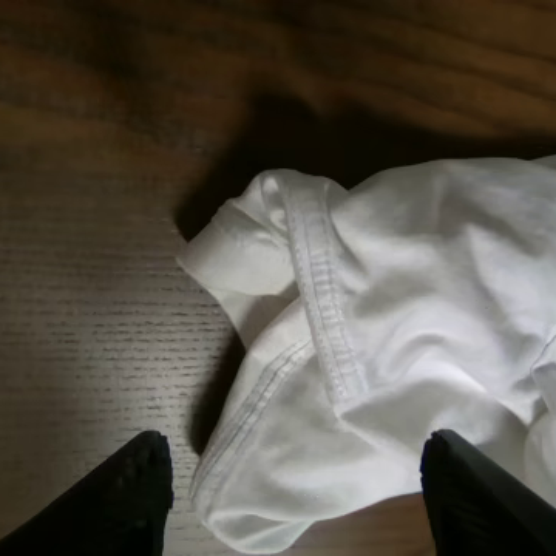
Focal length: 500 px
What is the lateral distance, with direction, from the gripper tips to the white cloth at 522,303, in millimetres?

right: 81mm

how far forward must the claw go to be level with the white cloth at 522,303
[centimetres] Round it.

9cm

